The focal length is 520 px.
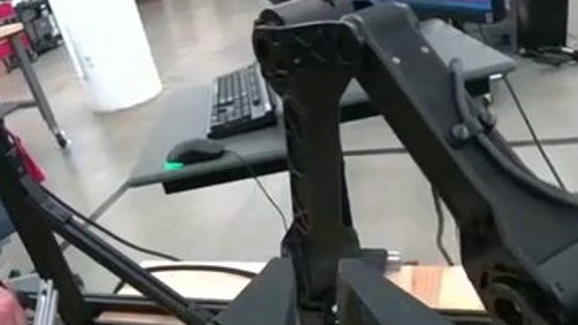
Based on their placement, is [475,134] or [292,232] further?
[292,232]

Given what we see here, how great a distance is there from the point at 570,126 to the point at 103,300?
2.784 m

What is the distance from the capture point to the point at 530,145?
2749 millimetres

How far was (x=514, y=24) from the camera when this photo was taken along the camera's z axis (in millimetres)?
3913

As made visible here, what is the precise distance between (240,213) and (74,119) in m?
2.441

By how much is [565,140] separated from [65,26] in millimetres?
3645

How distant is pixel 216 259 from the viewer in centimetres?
231.8

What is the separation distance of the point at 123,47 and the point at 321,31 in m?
4.208

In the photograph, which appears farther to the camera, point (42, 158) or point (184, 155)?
point (42, 158)

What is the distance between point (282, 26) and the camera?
400mm

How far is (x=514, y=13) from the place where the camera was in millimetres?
3881

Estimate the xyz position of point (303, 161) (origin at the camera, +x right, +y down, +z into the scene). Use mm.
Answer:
(13, 0, 487)

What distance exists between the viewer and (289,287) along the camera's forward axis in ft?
0.293

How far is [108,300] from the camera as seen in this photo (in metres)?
0.762

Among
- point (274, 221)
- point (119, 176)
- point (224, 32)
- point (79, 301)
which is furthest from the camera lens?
point (224, 32)

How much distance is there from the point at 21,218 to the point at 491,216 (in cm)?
57.1

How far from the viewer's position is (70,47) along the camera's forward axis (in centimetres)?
426.4

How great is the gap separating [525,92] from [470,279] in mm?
3366

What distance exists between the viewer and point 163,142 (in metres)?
1.176

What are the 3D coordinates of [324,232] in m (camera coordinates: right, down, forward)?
(0.036, 0.073, 0.539)

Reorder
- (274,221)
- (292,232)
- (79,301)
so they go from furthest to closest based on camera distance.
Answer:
(274,221), (79,301), (292,232)

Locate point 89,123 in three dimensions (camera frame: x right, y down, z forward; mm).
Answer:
(-1648, -323, 4254)

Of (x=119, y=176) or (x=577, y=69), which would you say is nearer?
(x=119, y=176)
